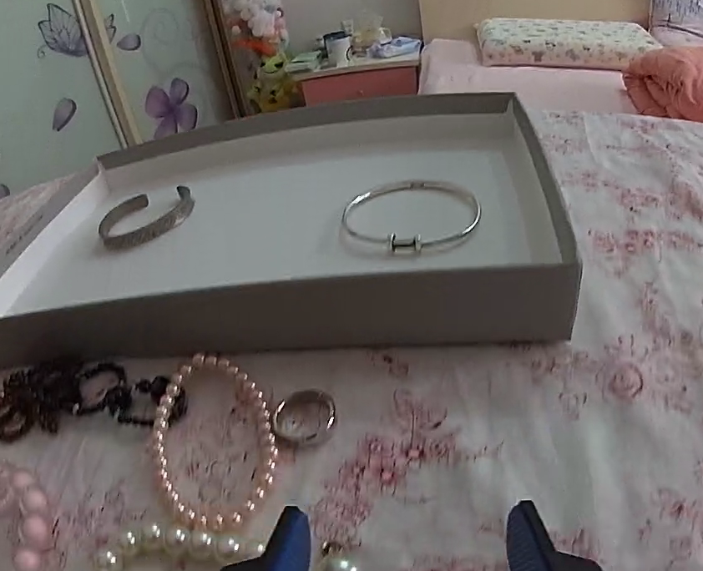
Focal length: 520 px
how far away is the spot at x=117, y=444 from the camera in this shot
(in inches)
7.1 in, roughly.
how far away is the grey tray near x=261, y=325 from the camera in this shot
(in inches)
7.5 in, roughly.
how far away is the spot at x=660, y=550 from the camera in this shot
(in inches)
4.2 in, roughly.
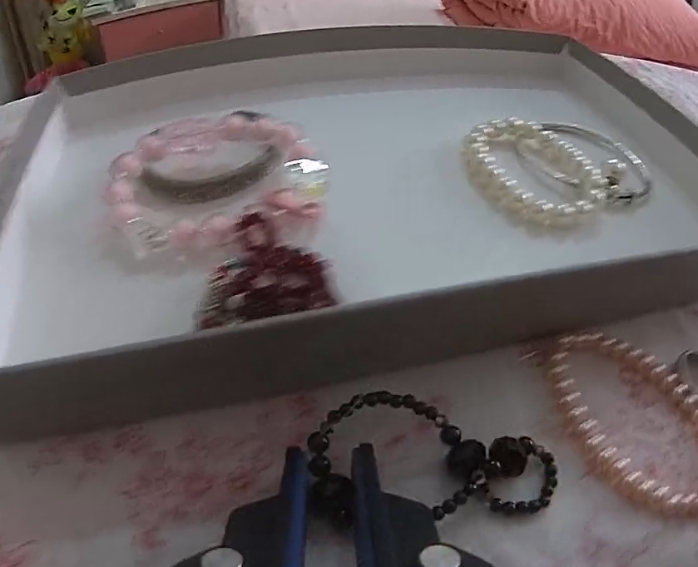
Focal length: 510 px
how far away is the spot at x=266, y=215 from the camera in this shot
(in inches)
7.1 in, roughly.
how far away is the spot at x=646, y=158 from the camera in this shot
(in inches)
9.8 in, roughly.
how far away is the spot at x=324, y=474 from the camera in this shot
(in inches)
4.7 in, roughly.
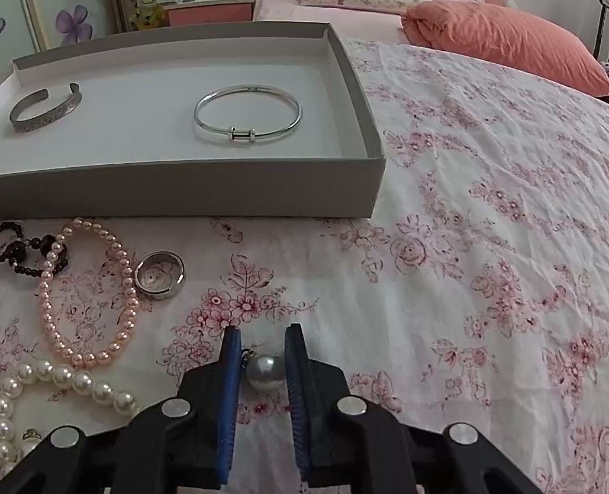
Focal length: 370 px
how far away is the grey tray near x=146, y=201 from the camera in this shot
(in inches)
6.1 in, roughly.
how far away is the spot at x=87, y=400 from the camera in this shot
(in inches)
4.3 in, roughly.
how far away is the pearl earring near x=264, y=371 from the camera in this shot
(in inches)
4.7 in, roughly.
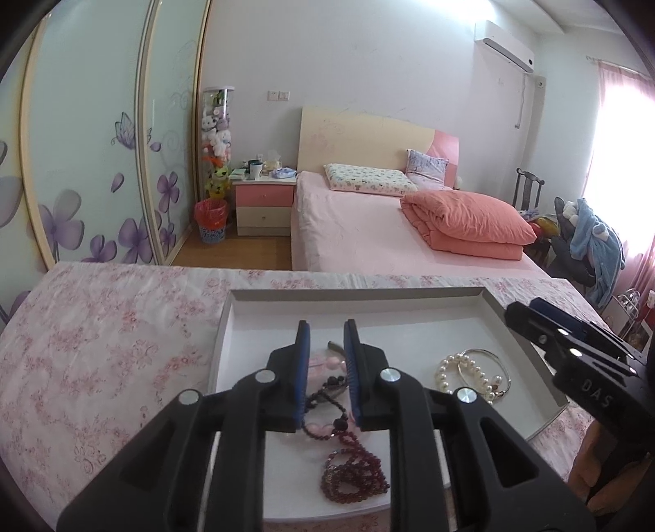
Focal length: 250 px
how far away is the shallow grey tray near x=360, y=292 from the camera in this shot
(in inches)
10.7 in, roughly.
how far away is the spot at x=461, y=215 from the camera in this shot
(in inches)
41.5 in, roughly.
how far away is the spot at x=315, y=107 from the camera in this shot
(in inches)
67.8 in, roughly.
